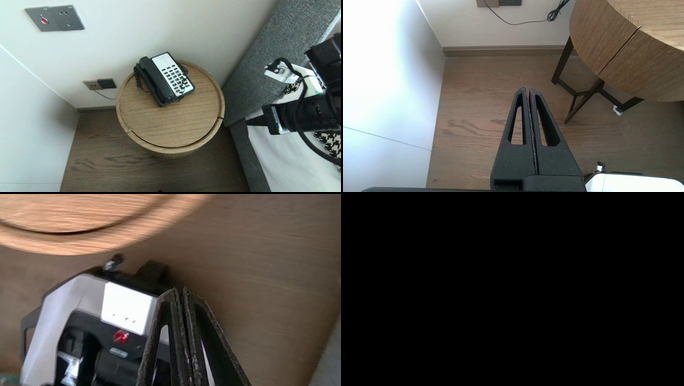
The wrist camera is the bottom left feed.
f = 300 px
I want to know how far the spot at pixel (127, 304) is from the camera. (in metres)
0.672 metres.
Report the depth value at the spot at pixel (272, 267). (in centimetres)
81.5 centimetres.
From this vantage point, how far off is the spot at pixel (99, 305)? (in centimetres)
70.7 centimetres.
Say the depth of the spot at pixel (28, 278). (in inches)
40.9 inches.
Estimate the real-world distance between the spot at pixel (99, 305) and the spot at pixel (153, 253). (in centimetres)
26.8 centimetres.
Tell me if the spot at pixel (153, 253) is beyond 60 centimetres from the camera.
Yep.
